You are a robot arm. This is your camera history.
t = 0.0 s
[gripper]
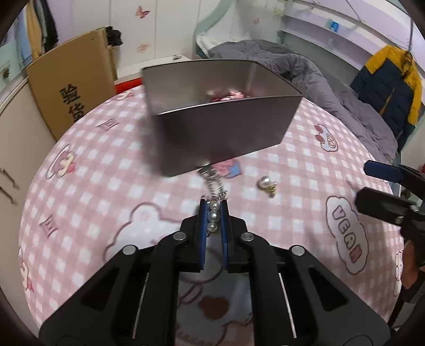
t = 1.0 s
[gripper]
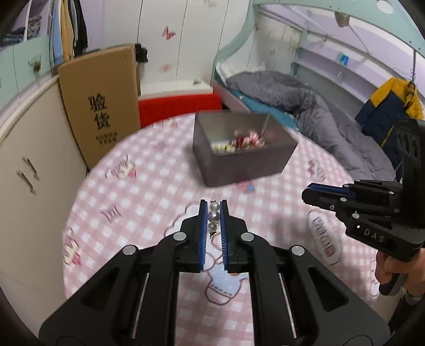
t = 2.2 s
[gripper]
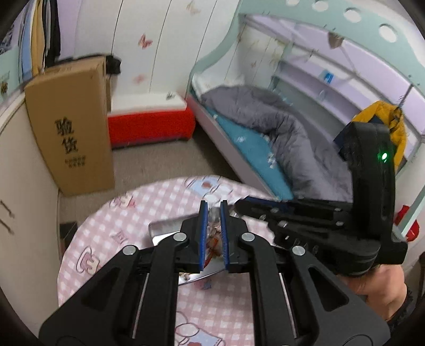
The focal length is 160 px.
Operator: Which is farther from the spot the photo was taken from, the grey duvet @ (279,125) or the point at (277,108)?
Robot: The point at (277,108) lies farther out.
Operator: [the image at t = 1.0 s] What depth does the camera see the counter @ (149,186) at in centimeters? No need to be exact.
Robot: Looks like 21 cm.
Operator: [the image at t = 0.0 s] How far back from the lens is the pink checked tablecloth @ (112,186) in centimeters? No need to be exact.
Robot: Around 13 cm.
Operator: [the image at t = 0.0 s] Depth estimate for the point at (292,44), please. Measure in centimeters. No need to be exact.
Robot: Around 143 cm.
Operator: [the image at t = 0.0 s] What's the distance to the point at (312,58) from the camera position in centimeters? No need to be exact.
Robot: The point at (312,58) sits about 130 cm away.
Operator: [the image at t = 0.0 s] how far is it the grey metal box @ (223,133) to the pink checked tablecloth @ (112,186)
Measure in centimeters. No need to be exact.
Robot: That's roughly 11 cm.
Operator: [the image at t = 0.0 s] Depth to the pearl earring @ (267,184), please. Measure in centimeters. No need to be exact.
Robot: Roughly 14 cm from the viewpoint.
